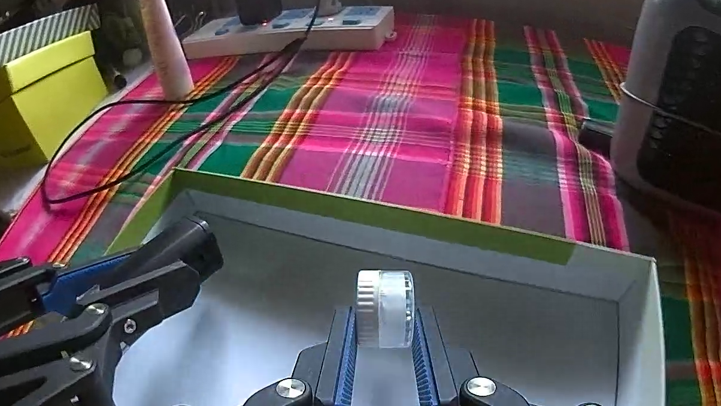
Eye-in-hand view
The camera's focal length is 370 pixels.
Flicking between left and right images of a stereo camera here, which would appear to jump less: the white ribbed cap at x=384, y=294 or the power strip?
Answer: the power strip
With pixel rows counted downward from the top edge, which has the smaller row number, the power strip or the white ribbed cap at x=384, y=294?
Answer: the power strip
